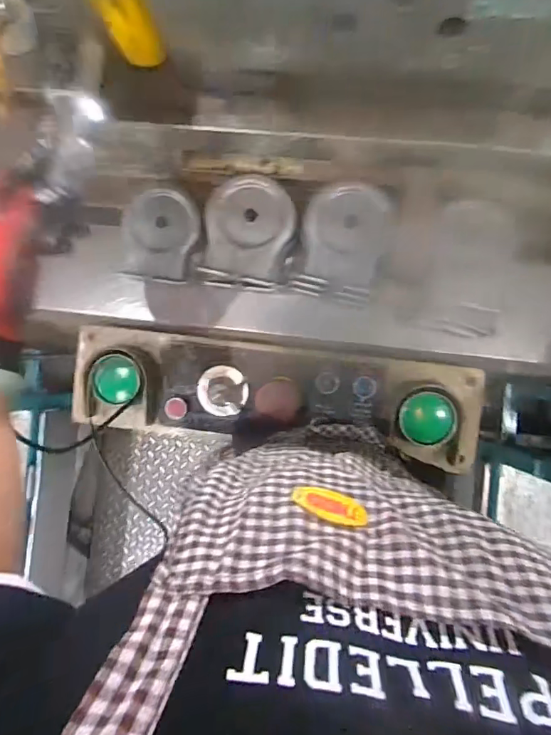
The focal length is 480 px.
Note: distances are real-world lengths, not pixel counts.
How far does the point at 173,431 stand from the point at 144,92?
421 mm

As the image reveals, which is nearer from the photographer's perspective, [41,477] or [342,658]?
[342,658]

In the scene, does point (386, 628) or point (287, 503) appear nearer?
point (386, 628)

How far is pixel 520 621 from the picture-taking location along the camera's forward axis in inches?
9.21

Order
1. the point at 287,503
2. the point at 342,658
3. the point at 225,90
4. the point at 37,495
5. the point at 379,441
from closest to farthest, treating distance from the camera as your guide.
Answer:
the point at 342,658, the point at 287,503, the point at 225,90, the point at 379,441, the point at 37,495

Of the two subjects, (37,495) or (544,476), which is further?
(37,495)

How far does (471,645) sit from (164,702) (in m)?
0.144

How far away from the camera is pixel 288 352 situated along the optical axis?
63.8 cm

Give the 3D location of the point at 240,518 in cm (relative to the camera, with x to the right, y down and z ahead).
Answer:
(-2.0, 8.7, 27.3)

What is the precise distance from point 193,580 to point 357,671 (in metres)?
0.085

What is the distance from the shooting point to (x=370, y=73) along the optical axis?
1.379ft

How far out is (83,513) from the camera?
1.475 metres

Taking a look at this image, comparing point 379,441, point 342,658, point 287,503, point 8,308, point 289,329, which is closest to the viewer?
point 342,658

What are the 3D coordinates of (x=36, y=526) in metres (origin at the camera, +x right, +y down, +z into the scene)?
(-0.534, 0.356, 1.062)

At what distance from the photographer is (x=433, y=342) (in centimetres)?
61.5

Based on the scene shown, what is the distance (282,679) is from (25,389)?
1.046 metres

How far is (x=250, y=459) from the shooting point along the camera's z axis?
375 millimetres

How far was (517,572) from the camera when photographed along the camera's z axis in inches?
10.21

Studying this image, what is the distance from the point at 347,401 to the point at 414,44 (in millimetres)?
395

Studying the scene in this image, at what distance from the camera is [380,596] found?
242 millimetres

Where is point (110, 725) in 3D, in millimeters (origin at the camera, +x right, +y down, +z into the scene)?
(-60, 129, 172)

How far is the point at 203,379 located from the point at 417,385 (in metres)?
0.290

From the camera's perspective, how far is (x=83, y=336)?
0.680 metres
